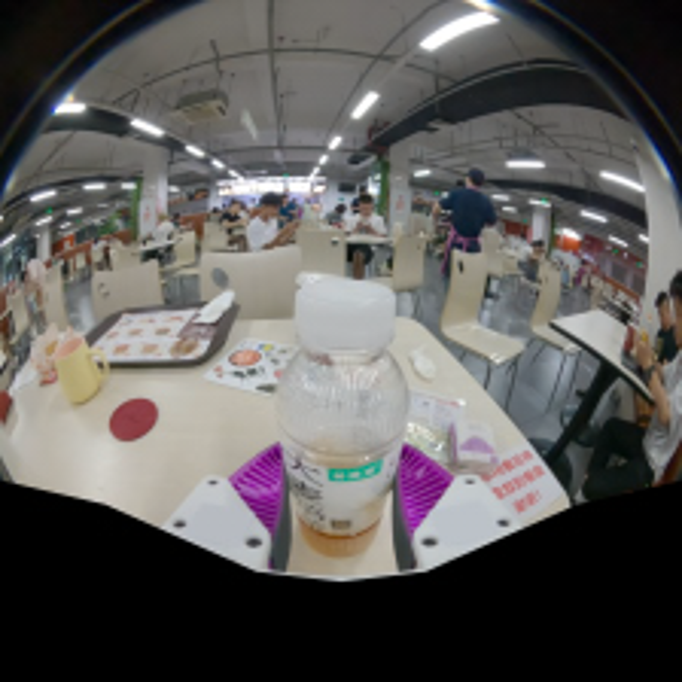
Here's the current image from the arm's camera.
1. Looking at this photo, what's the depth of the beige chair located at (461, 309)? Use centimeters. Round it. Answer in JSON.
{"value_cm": 140}
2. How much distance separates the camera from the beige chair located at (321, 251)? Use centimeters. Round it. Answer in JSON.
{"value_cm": 173}
